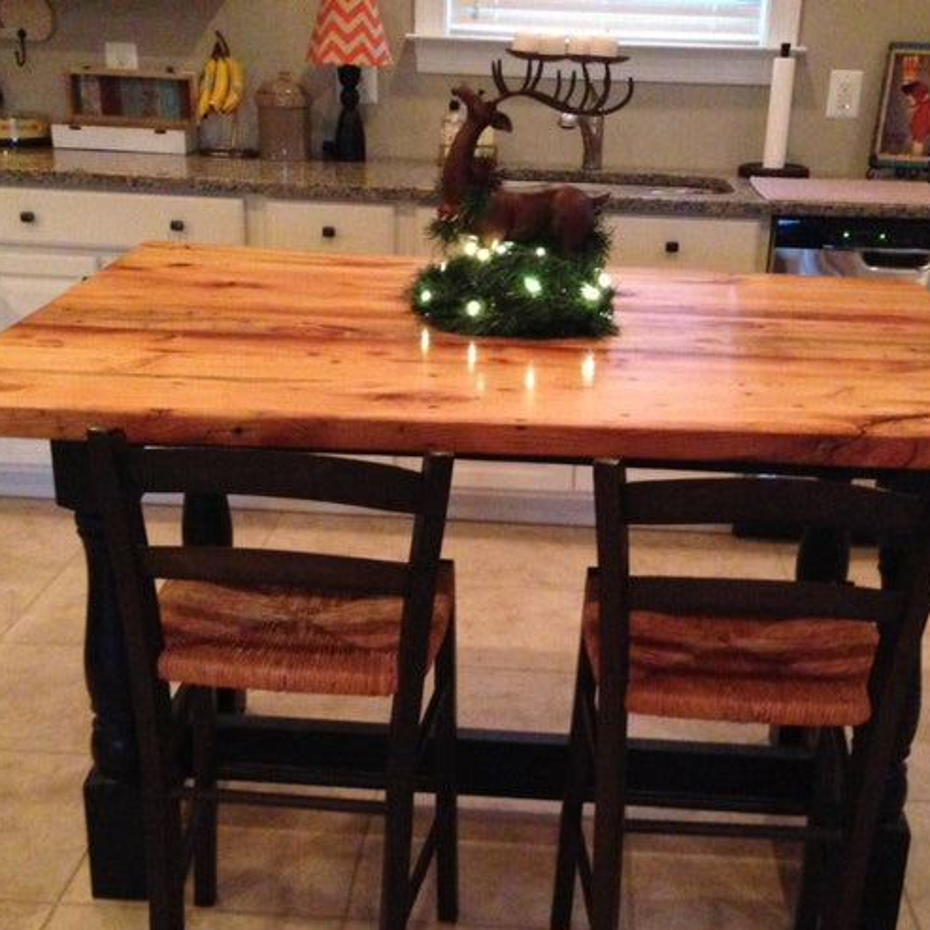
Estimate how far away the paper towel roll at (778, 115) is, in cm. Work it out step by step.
Opposite edges: (786, 43), (773, 171)
Real size: about 36.0 cm
Size in the image = sqrt((786 - 773)^2 + (171 - 43)^2) = 129 px
Focal length: about 1350 px
Distance = focal length * real size / size in the image = 1350 * 36.0 / 129 = 376.7 cm
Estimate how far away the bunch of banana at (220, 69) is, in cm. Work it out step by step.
Opposite edges: (218, 30), (206, 119)
Real size: about 25.8 cm
Size in the image = sqrt((218 - 206)^2 + (119 - 30)^2) = 90 px
Distance = focal length * real size / size in the image = 1350 * 25.8 / 90 = 387.0 cm
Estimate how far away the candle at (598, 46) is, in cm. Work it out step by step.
Opposite edges: (568, 44), (620, 51)
Real size: about 12.7 cm
Size in the image = sqrt((620 - 568)^2 + (51 - 44)^2) = 52 px
Distance = focal length * real size / size in the image = 1350 * 12.7 / 52 = 329.7 cm
